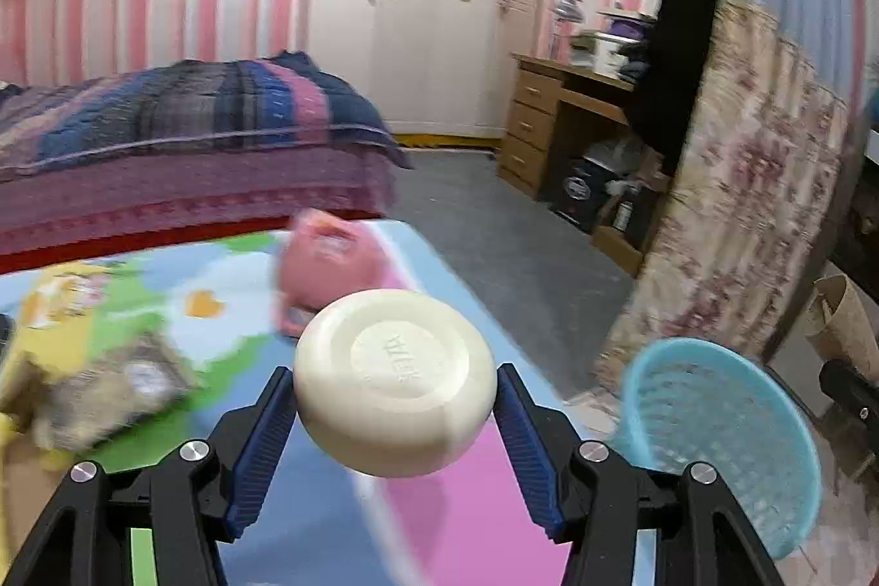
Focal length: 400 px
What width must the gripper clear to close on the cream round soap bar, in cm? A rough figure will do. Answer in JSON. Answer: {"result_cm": 6}
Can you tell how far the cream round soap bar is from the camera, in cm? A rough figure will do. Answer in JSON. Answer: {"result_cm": 10}
